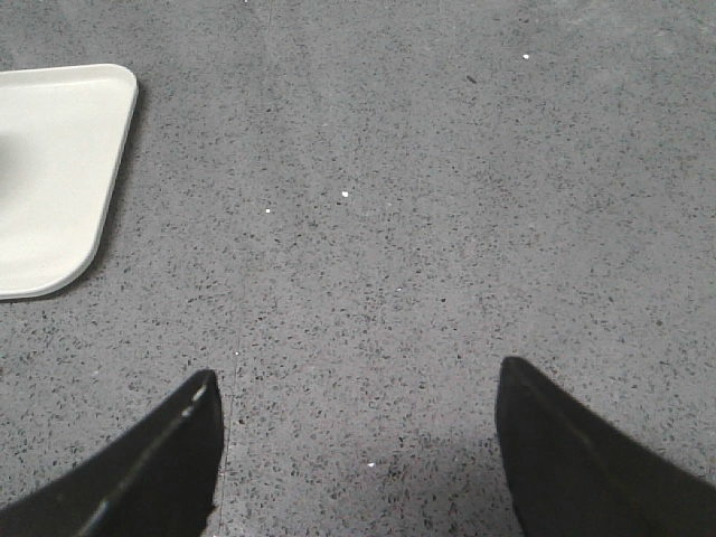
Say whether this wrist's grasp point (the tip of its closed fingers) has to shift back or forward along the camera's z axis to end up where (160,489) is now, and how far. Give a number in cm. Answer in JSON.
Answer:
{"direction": "back", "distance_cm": 3.5}

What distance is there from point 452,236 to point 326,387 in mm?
126

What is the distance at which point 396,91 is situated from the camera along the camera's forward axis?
438 mm

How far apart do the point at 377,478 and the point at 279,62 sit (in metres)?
0.345

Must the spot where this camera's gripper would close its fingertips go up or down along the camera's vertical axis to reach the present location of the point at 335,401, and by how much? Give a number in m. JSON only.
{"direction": "down", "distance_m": 0.045}

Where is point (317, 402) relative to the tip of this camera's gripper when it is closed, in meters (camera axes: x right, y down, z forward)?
(-0.023, 0.045, 0.174)

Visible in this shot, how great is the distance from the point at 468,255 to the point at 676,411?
0.135 m

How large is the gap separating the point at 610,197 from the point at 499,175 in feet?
0.235

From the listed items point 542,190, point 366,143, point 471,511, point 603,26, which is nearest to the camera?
point 471,511

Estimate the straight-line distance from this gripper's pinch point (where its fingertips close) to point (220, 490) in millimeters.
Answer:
184

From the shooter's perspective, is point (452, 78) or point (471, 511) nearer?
point (471, 511)

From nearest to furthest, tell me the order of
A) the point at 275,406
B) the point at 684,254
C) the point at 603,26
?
the point at 275,406, the point at 684,254, the point at 603,26

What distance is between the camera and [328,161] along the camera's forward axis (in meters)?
0.395

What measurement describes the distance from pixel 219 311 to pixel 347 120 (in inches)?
7.14

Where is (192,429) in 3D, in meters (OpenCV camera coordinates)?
(-0.027, 0.029, 0.094)

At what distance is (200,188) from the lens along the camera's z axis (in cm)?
38.6

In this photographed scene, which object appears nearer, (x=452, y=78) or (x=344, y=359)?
(x=344, y=359)

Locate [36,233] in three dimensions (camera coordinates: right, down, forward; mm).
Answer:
(-210, -15, 367)

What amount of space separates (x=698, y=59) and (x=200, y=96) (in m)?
0.397

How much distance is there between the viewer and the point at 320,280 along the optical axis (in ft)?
1.100

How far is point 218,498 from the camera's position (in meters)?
0.265

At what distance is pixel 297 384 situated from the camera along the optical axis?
29.7cm

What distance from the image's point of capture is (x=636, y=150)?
0.386m

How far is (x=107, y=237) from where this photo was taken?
1.192 ft

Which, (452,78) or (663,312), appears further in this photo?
(452,78)

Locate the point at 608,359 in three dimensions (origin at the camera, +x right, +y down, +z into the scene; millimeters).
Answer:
(135, 56, 297)

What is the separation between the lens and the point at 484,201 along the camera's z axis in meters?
0.365
